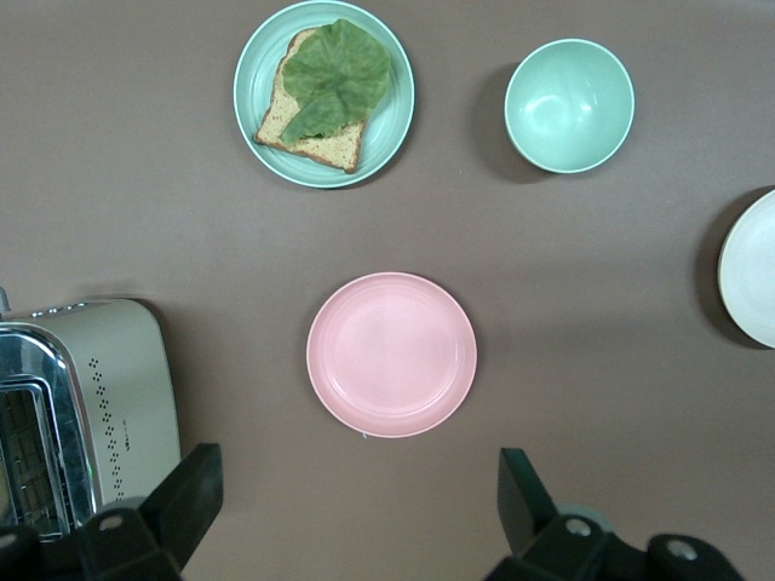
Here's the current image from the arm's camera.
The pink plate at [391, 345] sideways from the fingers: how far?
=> 1.0 cm right.
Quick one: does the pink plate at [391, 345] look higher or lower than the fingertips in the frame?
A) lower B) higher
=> B
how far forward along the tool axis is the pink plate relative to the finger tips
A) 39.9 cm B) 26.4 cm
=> A
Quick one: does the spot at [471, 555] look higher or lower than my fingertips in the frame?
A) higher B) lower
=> B
